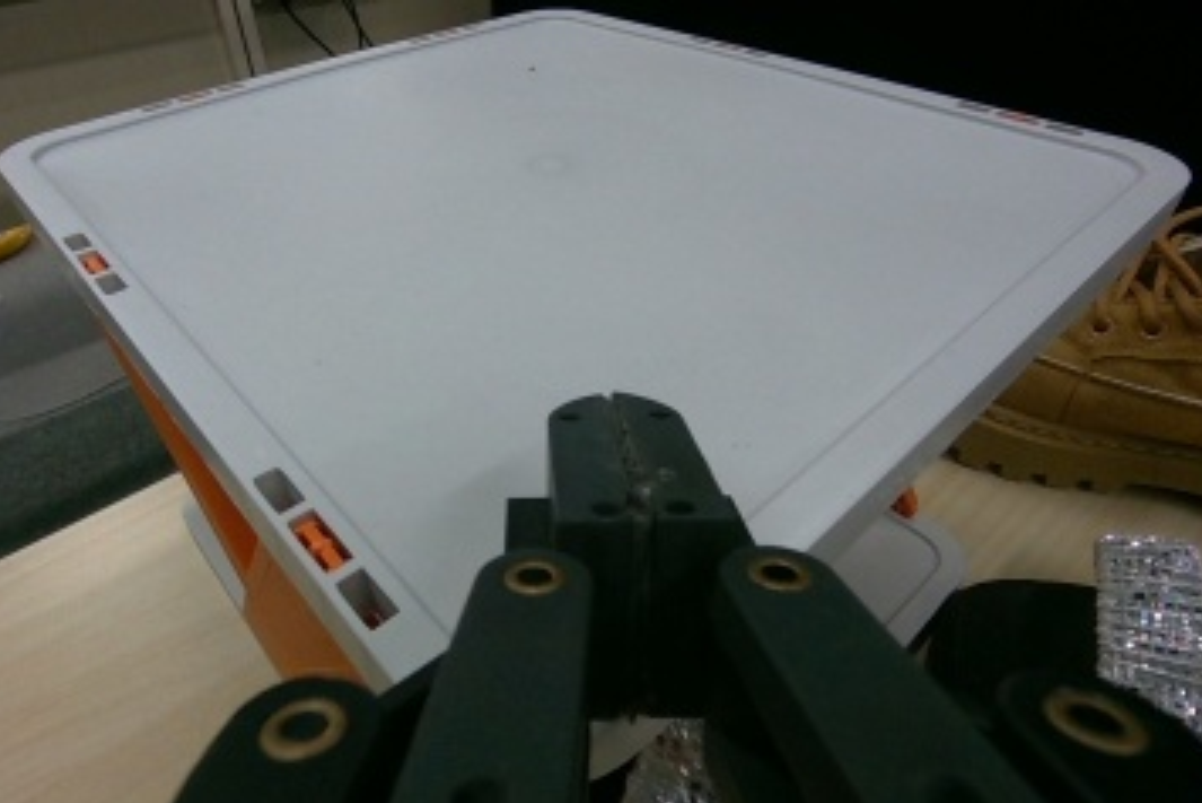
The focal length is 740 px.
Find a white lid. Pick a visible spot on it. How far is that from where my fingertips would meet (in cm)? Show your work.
Where the fingertips would meet: pixel (614, 456), depth ≈ 11.4 cm
White lid: pixel (546, 204), depth ≈ 19.2 cm
Forward = object depth - fingertip depth = 19.2 - 11.4 = 7.8 cm
Right of the fingertips ≈ -1.1 cm
Down from the fingertips ≈ -6.0 cm
Total distance = sqrt(forward^2 + right^2 + down^2) = sqrt(7.8^2 + (-1.1)^2 + (-6.0)^2) = 9.9 cm
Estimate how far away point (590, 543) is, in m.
0.076
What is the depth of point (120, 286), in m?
0.161
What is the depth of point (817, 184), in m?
0.196
